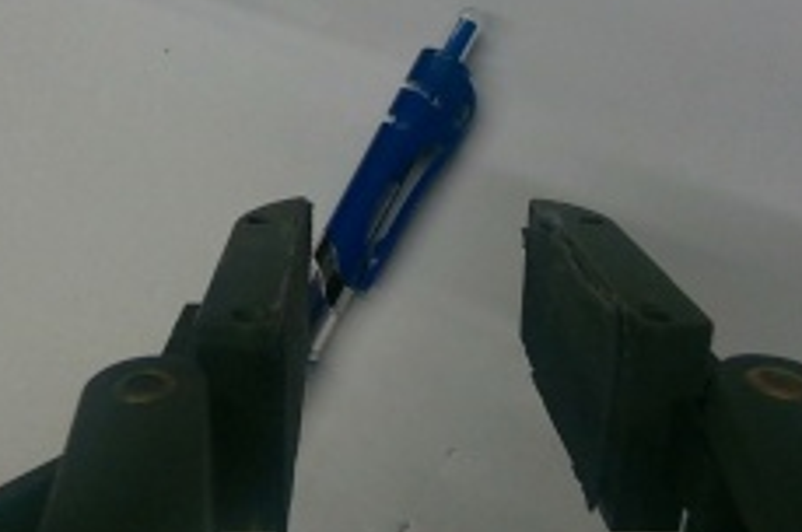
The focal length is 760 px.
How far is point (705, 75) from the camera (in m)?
0.143
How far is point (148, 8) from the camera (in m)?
0.187
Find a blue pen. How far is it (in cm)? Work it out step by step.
Pixel: (429, 120)
Edges: (358, 166), (419, 200)
Apparent size = sqrt((419 - 358)^2 + (200 - 166)^2) = 70 px
Actual size ≈ 1.4 cm
Depth = focal length * actual size / apparent size = 760 * 1.4 / 70 = 15.2 cm
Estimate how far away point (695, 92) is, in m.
0.144
